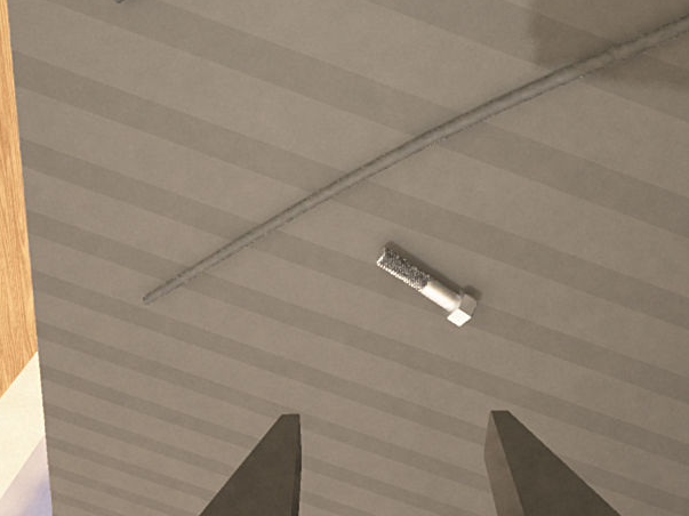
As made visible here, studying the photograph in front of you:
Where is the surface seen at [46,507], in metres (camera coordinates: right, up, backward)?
(-0.742, -0.622, -1.618)

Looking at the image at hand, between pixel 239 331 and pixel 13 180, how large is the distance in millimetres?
1097

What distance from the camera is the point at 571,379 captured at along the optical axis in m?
0.429

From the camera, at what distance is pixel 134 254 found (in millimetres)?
444

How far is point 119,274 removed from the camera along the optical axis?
46.1 cm

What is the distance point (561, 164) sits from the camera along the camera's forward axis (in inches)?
13.02

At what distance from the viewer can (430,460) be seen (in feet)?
1.719

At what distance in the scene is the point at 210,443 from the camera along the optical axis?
22.80 inches

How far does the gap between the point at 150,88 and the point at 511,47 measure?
194mm

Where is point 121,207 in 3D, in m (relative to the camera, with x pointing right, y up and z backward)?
(-0.144, 0.033, -0.419)

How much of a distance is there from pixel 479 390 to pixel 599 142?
209 mm

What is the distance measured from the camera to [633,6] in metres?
0.276

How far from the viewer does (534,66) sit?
30.2cm

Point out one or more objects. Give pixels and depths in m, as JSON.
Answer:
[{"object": "bolt", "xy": [430, 287], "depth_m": 0.386}]
